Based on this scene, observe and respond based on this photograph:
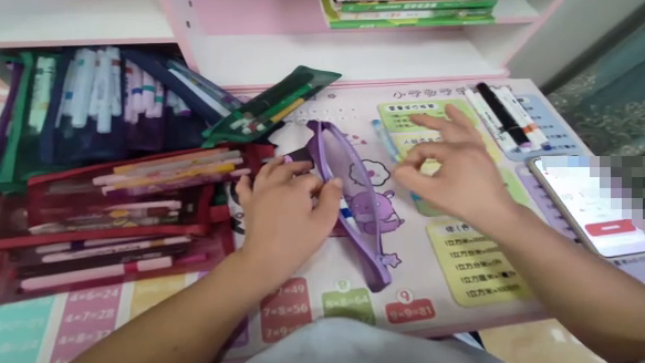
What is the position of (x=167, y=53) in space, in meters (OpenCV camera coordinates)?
(-0.214, -0.233, 0.435)

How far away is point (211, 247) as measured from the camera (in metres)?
0.369

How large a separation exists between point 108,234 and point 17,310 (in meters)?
0.112

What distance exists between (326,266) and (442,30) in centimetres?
56.5

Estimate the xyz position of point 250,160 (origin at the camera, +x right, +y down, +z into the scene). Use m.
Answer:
(-0.087, -0.034, 0.410)

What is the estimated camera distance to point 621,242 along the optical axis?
1.352 ft

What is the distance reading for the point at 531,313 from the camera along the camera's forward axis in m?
0.381

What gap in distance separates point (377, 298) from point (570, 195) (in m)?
0.290

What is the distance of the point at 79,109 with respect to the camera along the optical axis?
1.165 feet

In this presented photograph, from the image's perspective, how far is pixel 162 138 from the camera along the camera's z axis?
38.5 cm

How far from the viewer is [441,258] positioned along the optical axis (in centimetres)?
39.3

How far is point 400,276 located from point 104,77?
43.9cm

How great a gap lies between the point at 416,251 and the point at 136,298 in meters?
0.285

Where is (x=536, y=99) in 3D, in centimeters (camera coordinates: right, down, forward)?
(33.2, -17.0, 51.6)

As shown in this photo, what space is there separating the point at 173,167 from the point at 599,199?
0.504 m

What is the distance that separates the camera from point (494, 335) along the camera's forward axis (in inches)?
38.63

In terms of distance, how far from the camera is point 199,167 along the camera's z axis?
14.87 inches

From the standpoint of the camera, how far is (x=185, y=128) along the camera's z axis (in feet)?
1.383
